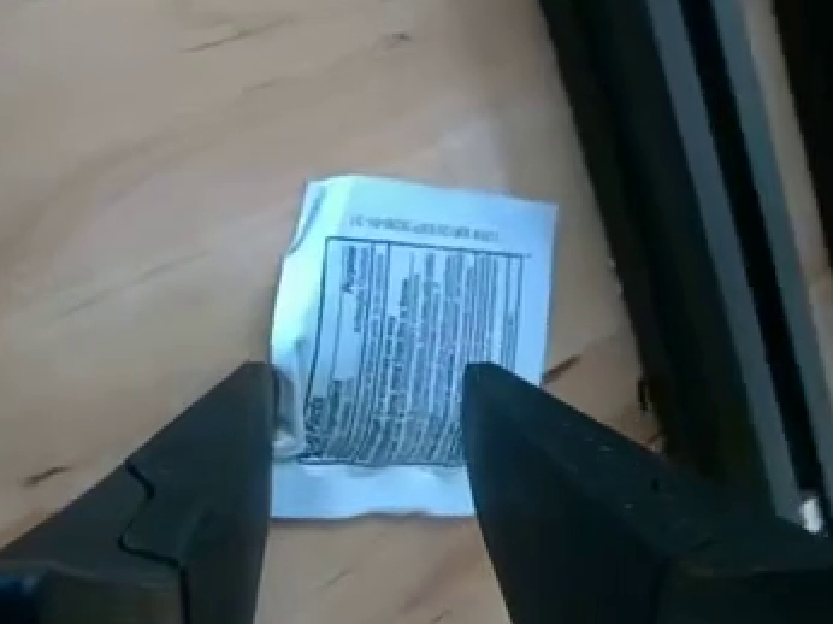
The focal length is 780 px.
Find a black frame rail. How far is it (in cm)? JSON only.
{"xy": [675, 138], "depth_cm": 12.6}
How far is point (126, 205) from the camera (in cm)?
10.8
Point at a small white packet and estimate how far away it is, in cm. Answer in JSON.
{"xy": [415, 316], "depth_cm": 12.1}
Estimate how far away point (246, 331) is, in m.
0.116
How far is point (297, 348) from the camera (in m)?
0.114
